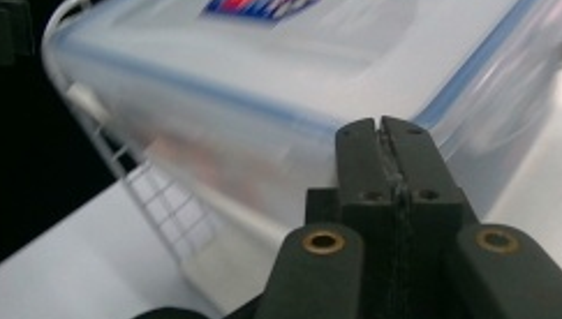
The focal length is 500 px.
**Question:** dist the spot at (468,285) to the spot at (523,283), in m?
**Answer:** 0.008 meters.

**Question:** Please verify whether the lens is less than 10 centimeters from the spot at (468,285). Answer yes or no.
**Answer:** Yes.

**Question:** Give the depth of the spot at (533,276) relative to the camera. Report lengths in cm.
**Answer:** 6.4 centimeters.

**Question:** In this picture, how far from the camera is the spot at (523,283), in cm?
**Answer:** 6.3 centimeters.

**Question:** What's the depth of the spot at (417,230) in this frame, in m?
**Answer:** 0.079 meters.

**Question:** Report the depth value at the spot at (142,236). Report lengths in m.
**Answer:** 0.527 meters.

